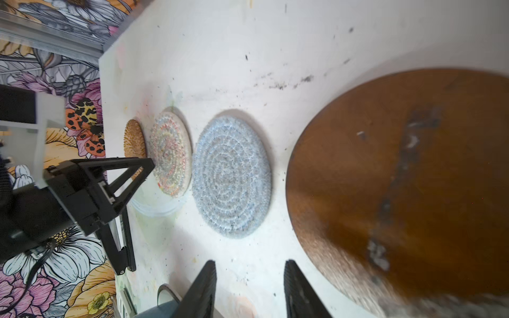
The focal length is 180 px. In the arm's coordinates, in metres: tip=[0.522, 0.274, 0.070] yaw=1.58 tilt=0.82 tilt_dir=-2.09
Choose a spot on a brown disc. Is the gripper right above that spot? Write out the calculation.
Brown disc: at (398, 179)
Where the gripper would land: (292, 236)
Gap right in the image ≈ 0.057 m
Gap up in the image ≈ 0.046 m
Image right, in the arm's axes = (cos(yaw), sin(yaw)) = (cos(1.58), sin(1.58)) = (-0.009, 1.000)
Image up, in the arm's axes = (-sin(yaw), cos(yaw)) = (-1.000, -0.009)
Move = gap right × image right + gap up × image up = 0.057 × (-0.009, 1.000) + 0.046 × (-1.000, -0.009) = (-0.047, 0.057) m
New position = tip + move = (0.522, 0.274) + (-0.047, 0.057) = (0.475, 0.331) m
Length of the move = √((-0.047)² + 0.057²) = 0.074 m
Lined up (within 0.02 m)? 0.074 ≥ 0.02, so no
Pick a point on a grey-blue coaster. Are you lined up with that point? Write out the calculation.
Grey-blue coaster: at (232, 187)
Where the gripper would land: (292, 236)
Gap right in the image ≈ -0.057 m
Gap up in the image ≈ 0.029 m
Image right, in the arm's axes = (cos(yaw), sin(yaw)) = (cos(1.58), sin(1.58)) = (-0.009, 1.000)
Image up, in the arm's axes = (-sin(yaw), cos(yaw)) = (-1.000, -0.009)
Move = gap right × image right + gap up × image up = -0.057 × (-0.009, 1.000) + 0.029 × (-1.000, -0.009) = (-0.028, -0.057) m
New position = tip + move = (0.522, 0.274) + (-0.028, -0.057) = (0.494, 0.217) m
Length of the move = √((-0.028)² + (-0.057)²) = 0.064 m
Lined up (within 0.02 m)? 0.064 ≥ 0.02, so no
